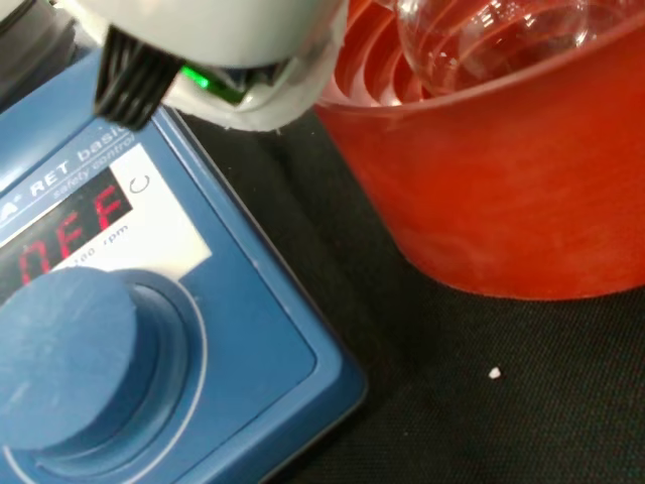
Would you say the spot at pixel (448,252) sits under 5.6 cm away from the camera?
no
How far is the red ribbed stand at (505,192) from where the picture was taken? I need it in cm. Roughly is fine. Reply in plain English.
In camera coordinates, the red ribbed stand at (505,192) has a depth of 10 cm.
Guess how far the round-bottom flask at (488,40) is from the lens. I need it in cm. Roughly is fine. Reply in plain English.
The round-bottom flask at (488,40) has a depth from the camera of 12 cm.
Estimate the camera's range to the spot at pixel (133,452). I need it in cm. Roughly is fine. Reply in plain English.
The camera's distance to the spot at pixel (133,452) comes out to 10 cm.
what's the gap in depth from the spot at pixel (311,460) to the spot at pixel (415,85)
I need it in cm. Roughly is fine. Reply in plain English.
The distance from the camera to the spot at pixel (415,85) exceeds that to the spot at pixel (311,460) by 2 cm.
